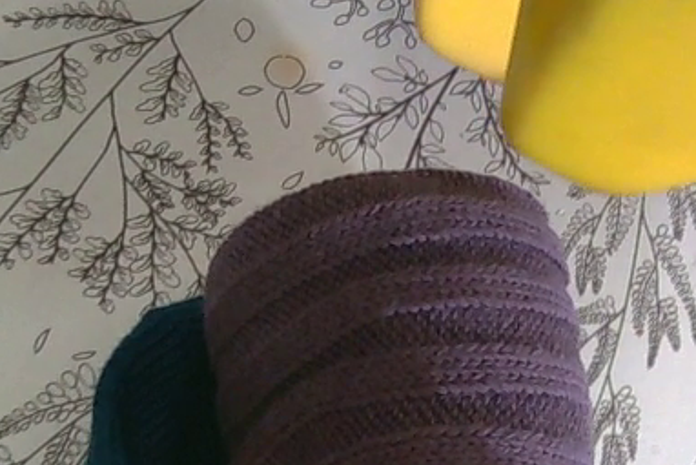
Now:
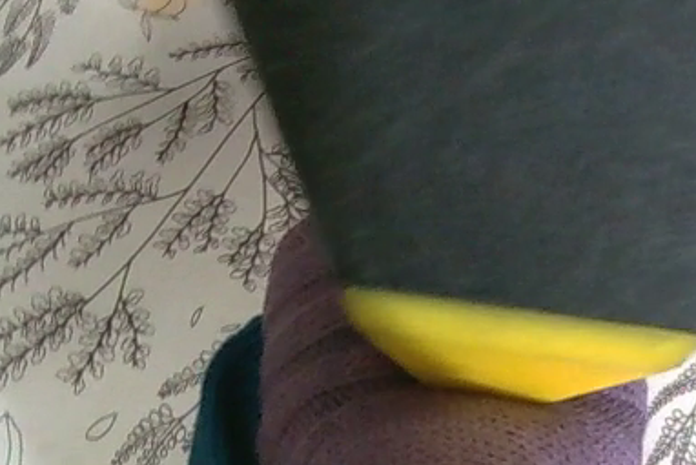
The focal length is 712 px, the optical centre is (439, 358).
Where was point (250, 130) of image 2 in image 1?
[107, 121]
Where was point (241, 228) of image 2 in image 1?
[96, 238]
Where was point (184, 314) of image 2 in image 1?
[26, 337]
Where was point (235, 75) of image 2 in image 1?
[89, 54]
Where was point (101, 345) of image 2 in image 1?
out of view
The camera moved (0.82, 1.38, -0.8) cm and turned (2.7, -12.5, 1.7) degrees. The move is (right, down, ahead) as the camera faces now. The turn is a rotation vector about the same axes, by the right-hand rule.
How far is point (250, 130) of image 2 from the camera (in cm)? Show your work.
Match in image 1: (107, 121)
Lens distortion: small
Corrected for the turn = (107, 121) rotated by (-2.7, 12.5, -1.7) degrees = (279, 180)
Parallax in y = 180 - 130 = 50 px
Pixels from centre = 180 - 358 = -178 px
Depth = (focal length × move down - pixels from centre × move ahead) / parallax = (712 × 1.38 - (-178) × (-0.8)) / 50 = (982.56 - 142.4) / 50 = 840.16 / 50 = 16.8 cm
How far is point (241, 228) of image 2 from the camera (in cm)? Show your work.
Match in image 1: (96, 238)
Lens distortion: small
Corrected for the turn = (96, 238) rotated by (-2.7, 12.5, -1.7) degrees = (271, 287)
Parallax in y = 287 - 228 = 59 px
Pixels from centre = 287 - 358 = -71 px
Depth = (focal length × move down - pixels from centre × move ahead) / parallax = (712 × 1.38 - (-71) × (-0.8)) / 59 = (982.56 - 56.8) / 59 = 925.76 / 59 = 15.7 cm
